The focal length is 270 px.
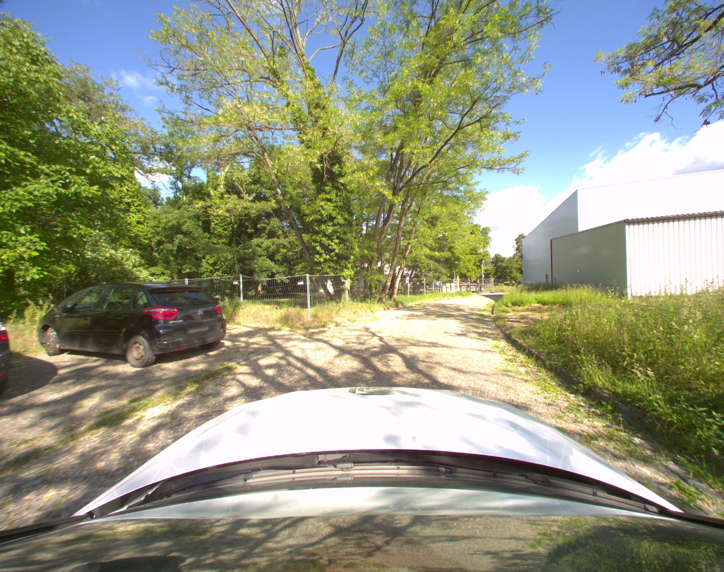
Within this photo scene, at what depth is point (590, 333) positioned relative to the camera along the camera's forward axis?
16.6 ft

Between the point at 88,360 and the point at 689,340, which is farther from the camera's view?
the point at 88,360

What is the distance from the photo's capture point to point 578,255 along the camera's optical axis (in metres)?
20.4

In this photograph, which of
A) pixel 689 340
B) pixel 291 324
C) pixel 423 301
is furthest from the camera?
pixel 423 301

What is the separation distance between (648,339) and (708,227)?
15.5m

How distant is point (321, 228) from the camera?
42.4ft

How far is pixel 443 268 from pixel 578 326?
21806 mm

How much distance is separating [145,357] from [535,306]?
16527 millimetres

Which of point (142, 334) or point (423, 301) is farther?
point (423, 301)

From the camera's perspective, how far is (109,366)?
541 cm

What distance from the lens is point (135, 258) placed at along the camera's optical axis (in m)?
18.7

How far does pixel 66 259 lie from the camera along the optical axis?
444 inches

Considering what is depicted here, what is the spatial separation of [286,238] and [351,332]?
25.4 meters

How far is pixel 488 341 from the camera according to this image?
7.42 metres

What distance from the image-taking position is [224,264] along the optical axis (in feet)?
95.0

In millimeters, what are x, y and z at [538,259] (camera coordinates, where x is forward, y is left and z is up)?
(64801, -40967, 5900)

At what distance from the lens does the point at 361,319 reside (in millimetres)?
12831

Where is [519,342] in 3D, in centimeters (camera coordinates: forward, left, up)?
(678, -382, -144)

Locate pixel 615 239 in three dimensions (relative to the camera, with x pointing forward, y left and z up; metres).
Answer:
(14.99, -13.76, 2.44)

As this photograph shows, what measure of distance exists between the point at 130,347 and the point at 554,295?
1816cm

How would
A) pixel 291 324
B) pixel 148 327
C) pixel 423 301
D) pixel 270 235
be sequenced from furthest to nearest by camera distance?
pixel 270 235 > pixel 423 301 > pixel 291 324 > pixel 148 327

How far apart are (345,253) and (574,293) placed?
1253 centimetres

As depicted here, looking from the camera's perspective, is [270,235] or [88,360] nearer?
[88,360]
